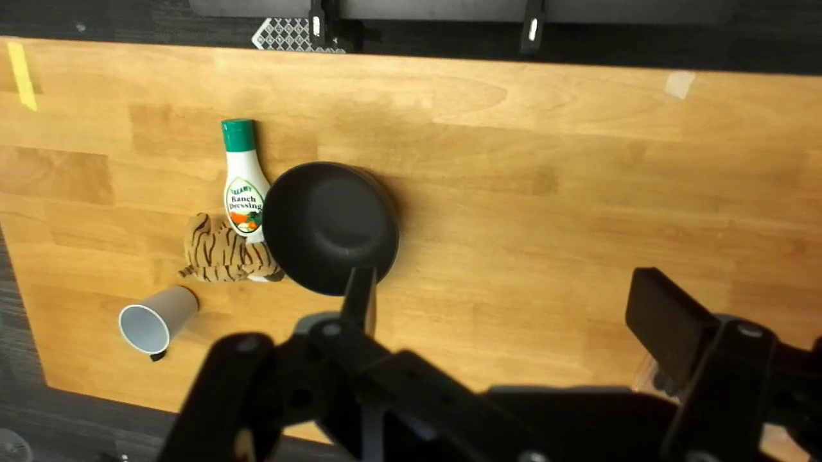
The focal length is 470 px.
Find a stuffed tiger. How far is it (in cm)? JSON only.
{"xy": [223, 258], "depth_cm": 59.4}
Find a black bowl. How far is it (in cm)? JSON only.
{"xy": [329, 215], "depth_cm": 61.8}
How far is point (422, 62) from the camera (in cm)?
53.5
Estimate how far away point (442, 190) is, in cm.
58.1
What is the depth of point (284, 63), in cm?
56.8
